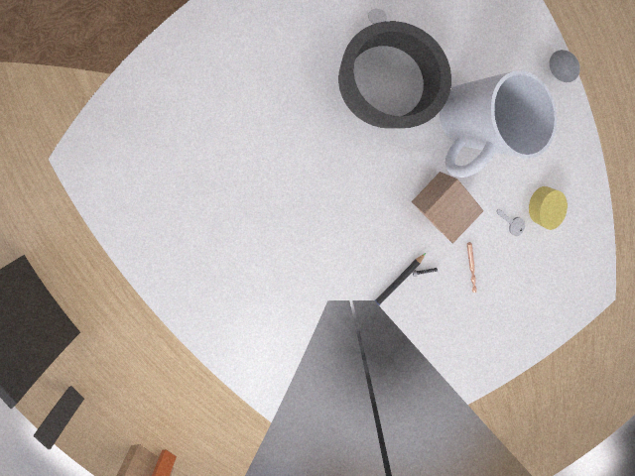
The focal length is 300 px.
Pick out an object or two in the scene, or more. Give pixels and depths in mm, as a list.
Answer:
- key (513,223): 306 mm
- bolt (424,271): 327 mm
- coin (377,16): 235 mm
- block (447,205): 259 mm
- mug (514,119): 228 mm
- pencil (399,280): 328 mm

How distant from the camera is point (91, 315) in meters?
1.15

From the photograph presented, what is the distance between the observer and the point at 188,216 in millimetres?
314

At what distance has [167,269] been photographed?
33.8 centimetres

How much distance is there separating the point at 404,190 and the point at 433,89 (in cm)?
10.9

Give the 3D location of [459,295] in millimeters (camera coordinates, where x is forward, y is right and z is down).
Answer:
(344, 180, 72)

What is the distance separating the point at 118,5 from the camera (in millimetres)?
345

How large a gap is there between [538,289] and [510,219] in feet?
0.43

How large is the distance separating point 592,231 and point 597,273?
3.43 inches

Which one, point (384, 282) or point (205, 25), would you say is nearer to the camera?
point (205, 25)

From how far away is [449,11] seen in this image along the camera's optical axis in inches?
9.02

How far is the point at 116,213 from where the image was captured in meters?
0.31

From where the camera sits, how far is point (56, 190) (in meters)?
0.93

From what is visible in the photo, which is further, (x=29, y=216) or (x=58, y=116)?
(x=29, y=216)

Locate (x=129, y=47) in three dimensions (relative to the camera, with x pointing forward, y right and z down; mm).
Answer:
(493, -431, -438)

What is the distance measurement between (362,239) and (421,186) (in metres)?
0.09

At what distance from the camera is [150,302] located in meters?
0.36

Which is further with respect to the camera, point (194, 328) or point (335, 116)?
point (194, 328)
